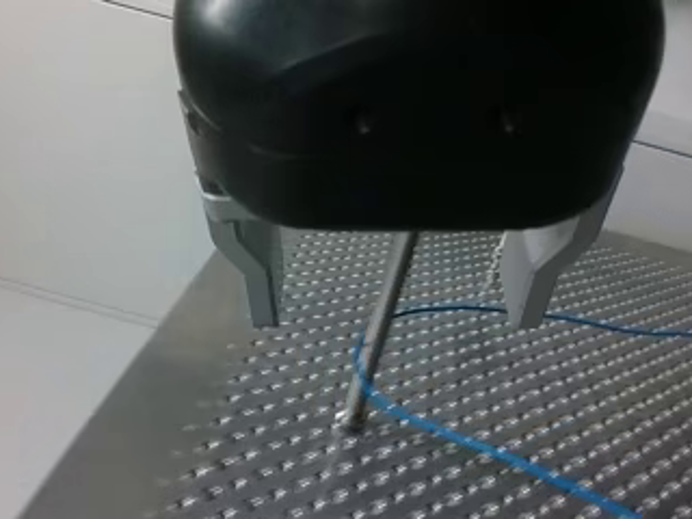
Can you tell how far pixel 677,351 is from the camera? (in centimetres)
Roughly 56.2cm
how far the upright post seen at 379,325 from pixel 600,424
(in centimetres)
Roughly 19.3cm
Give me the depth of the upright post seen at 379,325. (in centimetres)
Roughly 34.7cm
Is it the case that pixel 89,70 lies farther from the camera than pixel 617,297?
Yep
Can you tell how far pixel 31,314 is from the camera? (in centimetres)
Roughly 146.7cm
